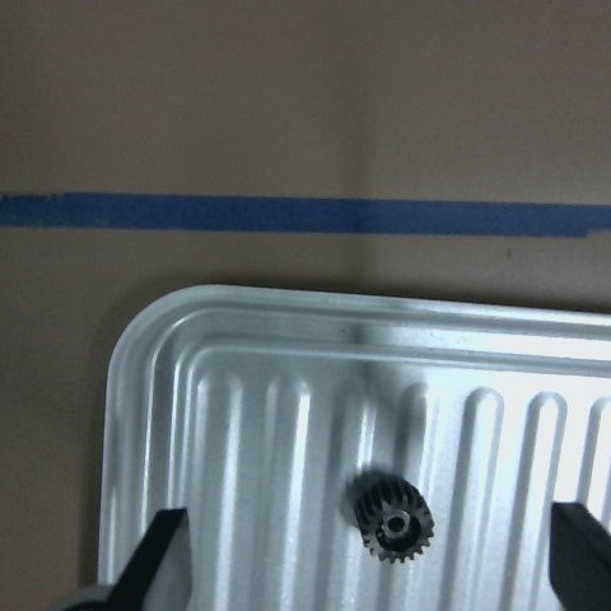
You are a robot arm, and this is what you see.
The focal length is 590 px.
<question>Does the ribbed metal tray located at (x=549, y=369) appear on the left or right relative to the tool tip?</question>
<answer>Right</answer>
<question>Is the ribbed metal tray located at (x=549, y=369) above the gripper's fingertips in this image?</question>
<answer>Yes</answer>
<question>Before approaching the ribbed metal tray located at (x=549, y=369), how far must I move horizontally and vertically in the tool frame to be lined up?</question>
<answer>0.056 m to the right / 0.037 m up</answer>
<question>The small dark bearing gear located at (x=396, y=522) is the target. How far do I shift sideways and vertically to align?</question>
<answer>0.010 m to the right / 0.007 m down</answer>
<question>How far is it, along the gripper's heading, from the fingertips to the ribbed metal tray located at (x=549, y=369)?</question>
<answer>Around 0.023 m</answer>
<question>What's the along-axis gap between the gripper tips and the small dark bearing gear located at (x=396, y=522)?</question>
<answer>Around 0.014 m</answer>
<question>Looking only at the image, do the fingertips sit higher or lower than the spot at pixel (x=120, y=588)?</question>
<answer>Higher</answer>
